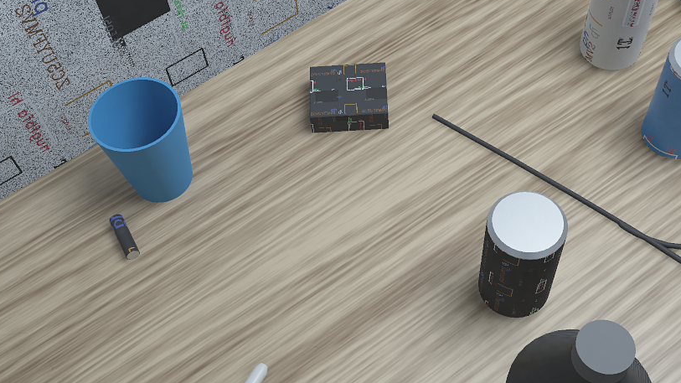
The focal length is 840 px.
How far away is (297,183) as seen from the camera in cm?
87.8

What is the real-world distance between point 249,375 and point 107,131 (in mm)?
282

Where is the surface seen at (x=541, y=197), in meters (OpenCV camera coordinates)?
(0.169, 0.005, 0.704)

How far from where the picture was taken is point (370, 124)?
2.953 ft

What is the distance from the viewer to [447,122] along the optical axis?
2.951 ft

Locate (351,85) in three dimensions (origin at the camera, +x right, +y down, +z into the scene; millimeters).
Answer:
(12, -115, 908)

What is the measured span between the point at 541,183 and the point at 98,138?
1.448 feet

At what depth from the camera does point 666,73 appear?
0.789 m

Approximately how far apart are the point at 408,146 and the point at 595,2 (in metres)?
0.243

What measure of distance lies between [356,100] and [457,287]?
231 mm

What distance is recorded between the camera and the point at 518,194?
0.707 meters

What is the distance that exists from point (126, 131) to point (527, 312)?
438 millimetres

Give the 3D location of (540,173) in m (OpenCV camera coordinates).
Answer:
(0.204, -0.019, 0.857)

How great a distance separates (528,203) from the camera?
0.702 m

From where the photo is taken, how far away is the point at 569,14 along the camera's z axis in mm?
978

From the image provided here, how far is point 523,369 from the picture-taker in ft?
1.624

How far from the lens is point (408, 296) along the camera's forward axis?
798 millimetres
